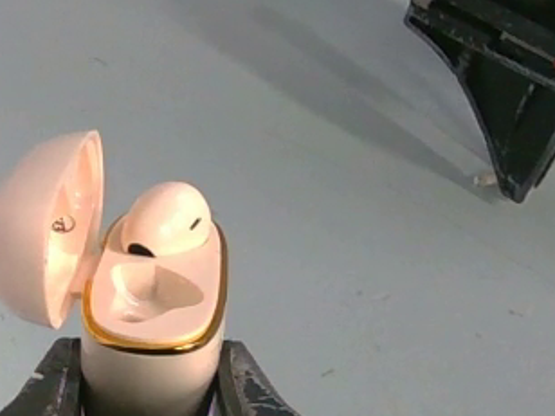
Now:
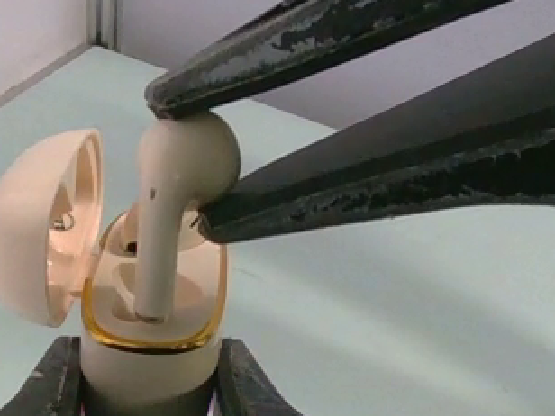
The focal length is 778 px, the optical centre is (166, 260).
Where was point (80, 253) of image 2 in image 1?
moved
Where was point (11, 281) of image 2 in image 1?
moved
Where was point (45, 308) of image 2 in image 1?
moved
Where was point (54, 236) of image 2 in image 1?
moved
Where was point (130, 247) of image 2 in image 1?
moved
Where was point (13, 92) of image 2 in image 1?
out of view
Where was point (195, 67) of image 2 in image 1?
moved
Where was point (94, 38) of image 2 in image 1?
out of view
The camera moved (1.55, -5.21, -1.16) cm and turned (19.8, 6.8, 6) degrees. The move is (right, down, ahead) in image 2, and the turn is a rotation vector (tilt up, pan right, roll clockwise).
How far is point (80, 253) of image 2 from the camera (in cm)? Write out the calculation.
Same point in image 1: it moved, so can't triangulate
Depth by eye ≈ 13.0 cm
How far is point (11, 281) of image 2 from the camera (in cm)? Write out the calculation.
Same point in image 1: it moved, so can't triangulate
Depth by eye ≈ 11.7 cm
